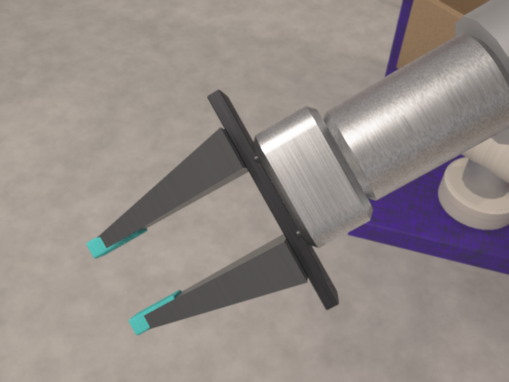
Tell me the distance between the camera and the surface at (258, 370).
Options: 253 centimeters | 123 centimeters
123 centimeters

Which lies at a shorter distance from the camera: the surface at (434, 13) or the surface at (491, 168)?
Options: the surface at (491, 168) | the surface at (434, 13)
the surface at (491, 168)

Which object, the surface at (133, 98) or the surface at (310, 208), has more distance to the camera?
Options: the surface at (133, 98) | the surface at (310, 208)
the surface at (133, 98)

Depth reading at the surface at (417, 133)?
Options: 6 centimeters | 21 centimeters | 40 centimeters | 12 centimeters
21 centimeters

what is distance of the surface at (281, 44) to the camera
Options: 300 centimeters | 205 centimeters
205 centimeters

how far is the surface at (310, 208) from the surface at (491, 168) in real life
Options: 80 centimeters | 45 centimeters
45 centimeters

How far are the surface at (281, 44) and the surface at (434, 13) from each other?
Options: 132 centimeters | 206 centimeters | 321 centimeters
132 centimeters

